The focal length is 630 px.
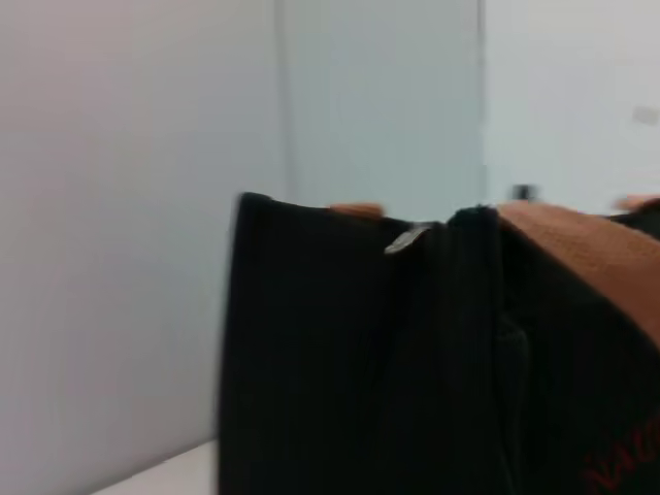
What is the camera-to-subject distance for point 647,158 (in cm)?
78.5

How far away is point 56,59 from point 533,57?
0.64m

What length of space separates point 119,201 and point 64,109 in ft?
0.24

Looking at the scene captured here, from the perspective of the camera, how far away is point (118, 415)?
463mm

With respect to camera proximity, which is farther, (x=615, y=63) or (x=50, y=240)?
(x=615, y=63)

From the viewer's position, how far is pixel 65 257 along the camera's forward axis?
415 millimetres

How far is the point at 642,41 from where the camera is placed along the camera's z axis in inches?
30.36

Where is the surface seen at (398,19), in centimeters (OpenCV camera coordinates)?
(8.2, -25.1, 68.6)

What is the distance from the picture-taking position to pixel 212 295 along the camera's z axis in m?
0.52

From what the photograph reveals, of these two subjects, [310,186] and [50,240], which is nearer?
[50,240]

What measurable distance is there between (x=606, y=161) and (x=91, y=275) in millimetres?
653

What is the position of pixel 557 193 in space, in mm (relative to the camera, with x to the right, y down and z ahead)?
(310, -76, 837)

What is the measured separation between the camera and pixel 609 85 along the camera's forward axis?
2.601 ft

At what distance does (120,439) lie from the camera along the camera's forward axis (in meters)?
0.47

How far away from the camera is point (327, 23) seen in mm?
588

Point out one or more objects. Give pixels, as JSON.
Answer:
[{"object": "small silver zipper", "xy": [405, 240]}]

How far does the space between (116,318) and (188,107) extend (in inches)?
6.36

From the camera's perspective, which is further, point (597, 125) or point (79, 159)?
point (597, 125)
